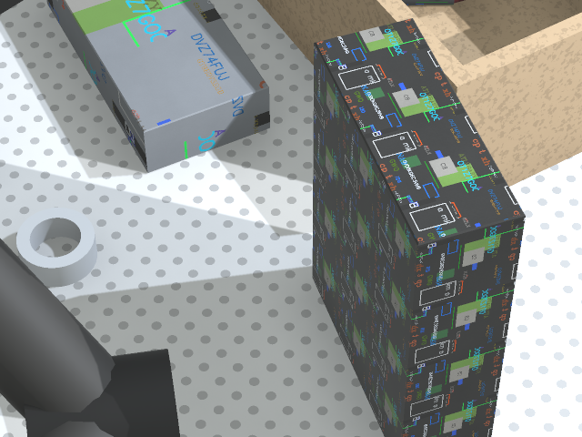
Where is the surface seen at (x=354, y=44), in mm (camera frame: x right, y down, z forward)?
(34, -93, 911)

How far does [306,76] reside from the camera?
1183 mm

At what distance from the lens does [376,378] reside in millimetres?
976

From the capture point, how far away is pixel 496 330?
0.904 meters

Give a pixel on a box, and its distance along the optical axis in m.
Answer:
(410, 234), 0.830 m

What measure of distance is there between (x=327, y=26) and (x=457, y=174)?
12.32 inches

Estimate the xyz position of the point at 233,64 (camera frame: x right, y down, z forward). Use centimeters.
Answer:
(-3.8, -10.2, 113.4)

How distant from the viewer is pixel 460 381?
0.930 meters

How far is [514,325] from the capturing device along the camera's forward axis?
1.045 metres

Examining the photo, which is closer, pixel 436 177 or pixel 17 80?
pixel 436 177

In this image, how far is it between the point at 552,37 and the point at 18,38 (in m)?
0.392

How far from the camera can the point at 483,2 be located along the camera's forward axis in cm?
122.6

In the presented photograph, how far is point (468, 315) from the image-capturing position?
88.4 centimetres

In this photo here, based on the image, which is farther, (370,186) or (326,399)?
(326,399)

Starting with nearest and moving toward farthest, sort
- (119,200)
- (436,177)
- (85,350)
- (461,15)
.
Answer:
(85,350)
(436,177)
(119,200)
(461,15)

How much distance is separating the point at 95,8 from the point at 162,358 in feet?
1.682

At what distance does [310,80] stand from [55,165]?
0.186 m

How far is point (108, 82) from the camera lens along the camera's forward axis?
1.137 metres
